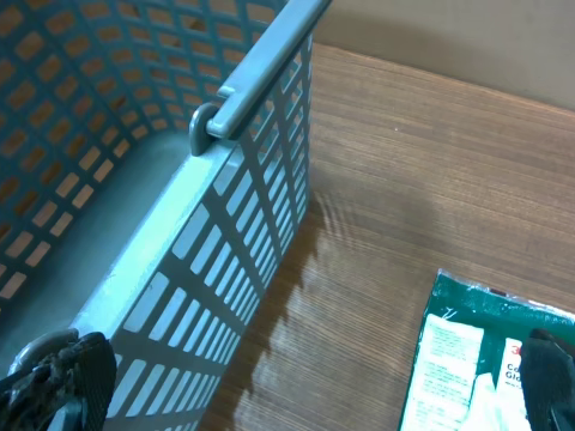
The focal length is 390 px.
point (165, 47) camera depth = 36 cm
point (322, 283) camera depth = 41 cm
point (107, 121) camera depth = 43 cm
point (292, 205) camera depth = 34 cm
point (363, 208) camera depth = 44 cm
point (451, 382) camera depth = 33 cm
